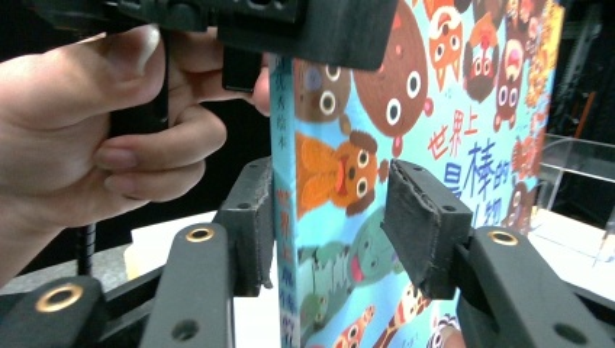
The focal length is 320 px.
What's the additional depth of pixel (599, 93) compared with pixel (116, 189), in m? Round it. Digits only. 1.41
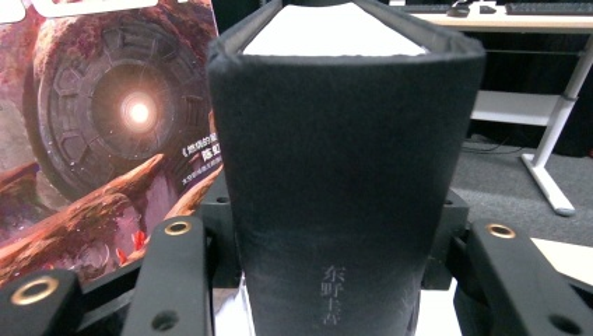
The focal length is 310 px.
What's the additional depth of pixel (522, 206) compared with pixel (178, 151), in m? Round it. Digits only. 1.24
